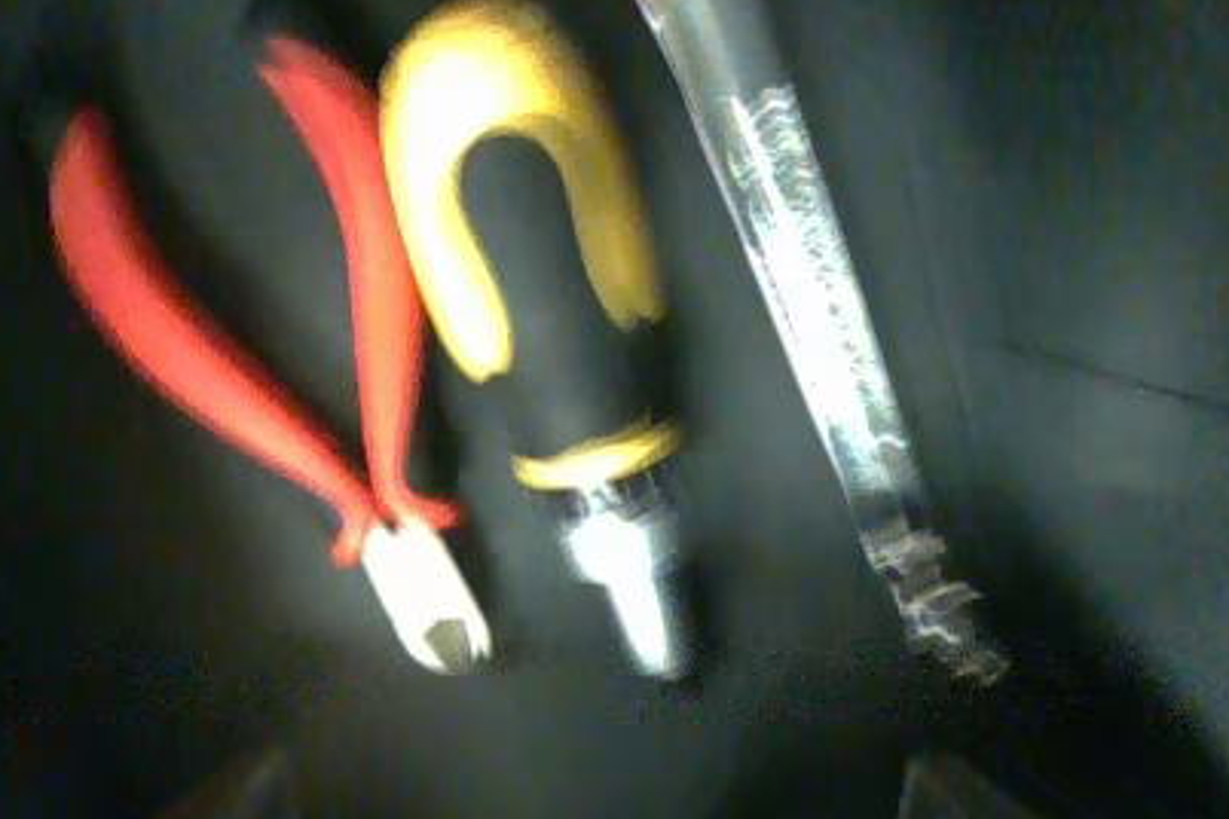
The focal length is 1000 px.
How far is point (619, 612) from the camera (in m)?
0.168
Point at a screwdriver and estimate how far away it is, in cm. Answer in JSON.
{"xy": [521, 212], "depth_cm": 13.5}
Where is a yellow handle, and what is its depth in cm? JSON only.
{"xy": [487, 77], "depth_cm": 13.0}
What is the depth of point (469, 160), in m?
0.132
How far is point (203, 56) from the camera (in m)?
0.149
